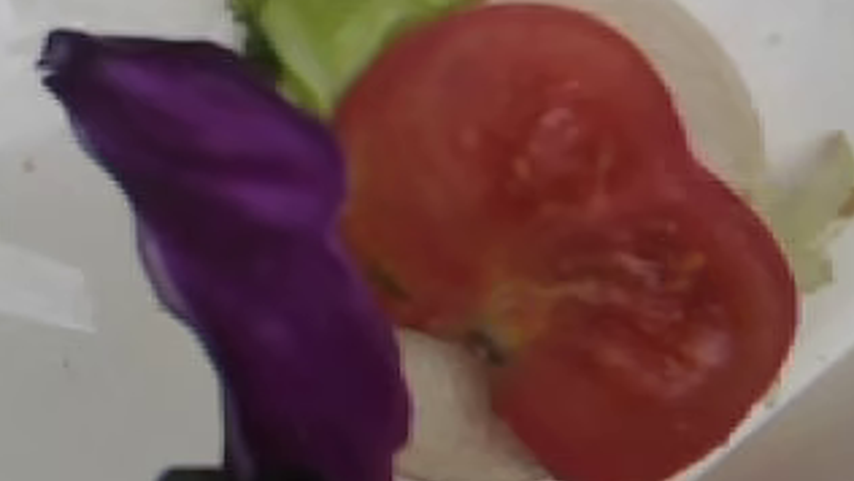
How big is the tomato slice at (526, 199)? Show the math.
True size ≈ 8.9 cm
Opposite edges: (408, 33), (706, 452)
Apparent size = √((706 - 408)² + (452 - 33)²) = 514 px
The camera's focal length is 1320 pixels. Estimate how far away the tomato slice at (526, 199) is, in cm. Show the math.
Depth = focal length × true size / apparent size = 1320 × 8.9 / 514 = 22.9 cm
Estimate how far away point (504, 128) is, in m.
0.208
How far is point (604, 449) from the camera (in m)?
0.224
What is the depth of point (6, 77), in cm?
22.8
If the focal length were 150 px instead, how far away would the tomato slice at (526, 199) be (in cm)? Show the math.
Depth = focal length × true size / apparent size = 150 × 8.9 / 514 = 2.6 cm
